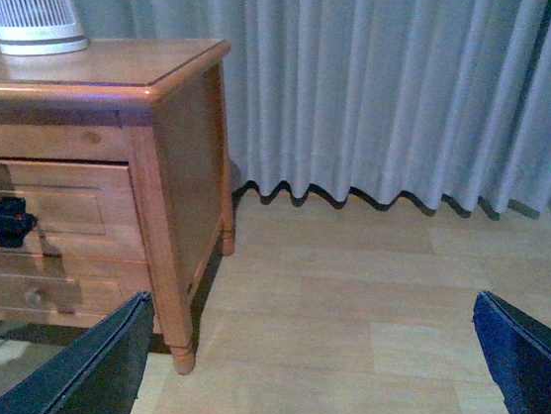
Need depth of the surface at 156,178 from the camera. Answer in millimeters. Roughly 487mm.
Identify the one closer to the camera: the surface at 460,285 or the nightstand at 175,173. The nightstand at 175,173.
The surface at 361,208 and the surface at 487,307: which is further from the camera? The surface at 361,208.
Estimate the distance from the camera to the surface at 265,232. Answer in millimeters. Roughly 1094mm.
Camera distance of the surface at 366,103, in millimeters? Roughly 1044mm.
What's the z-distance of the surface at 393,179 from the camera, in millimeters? Roughly 1131mm.
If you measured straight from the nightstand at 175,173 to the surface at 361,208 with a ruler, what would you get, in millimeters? Roughly 767mm.
